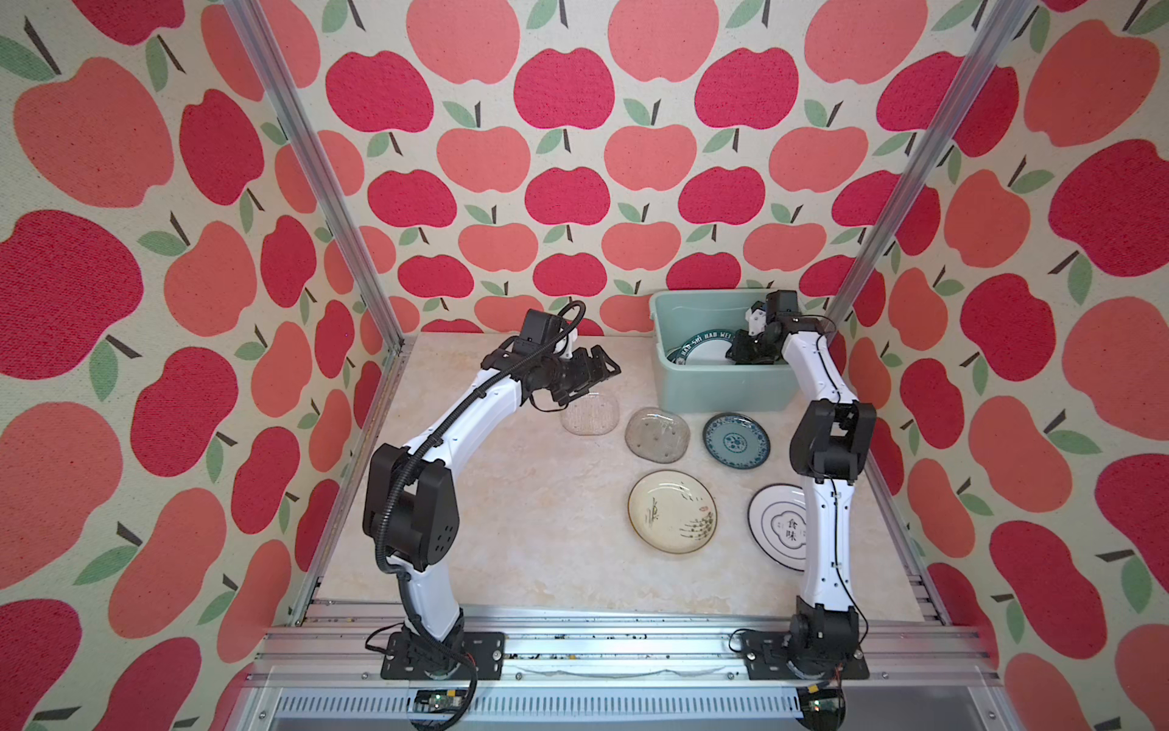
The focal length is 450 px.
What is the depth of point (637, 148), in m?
0.903
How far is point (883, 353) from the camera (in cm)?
101.9
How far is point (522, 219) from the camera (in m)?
1.009
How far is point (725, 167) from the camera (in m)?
0.928
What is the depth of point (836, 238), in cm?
103.9
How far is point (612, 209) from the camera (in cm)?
100.1
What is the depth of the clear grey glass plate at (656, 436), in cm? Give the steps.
Real size ~ 15.0 cm
Opposite edges: (625, 424), (687, 447)
Size in the image = sqrt((687 - 625)**2 + (447 - 424)**2) = 66 px
Depth = focal length * real size / size in the image = 450 * 15.0 / 66 = 102.3 cm
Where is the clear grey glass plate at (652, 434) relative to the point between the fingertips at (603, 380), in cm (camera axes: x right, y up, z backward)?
12.3, -12.7, -17.4
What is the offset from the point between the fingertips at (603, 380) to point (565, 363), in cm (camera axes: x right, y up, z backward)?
-7.1, 2.9, 10.4
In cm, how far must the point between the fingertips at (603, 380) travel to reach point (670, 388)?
20.7
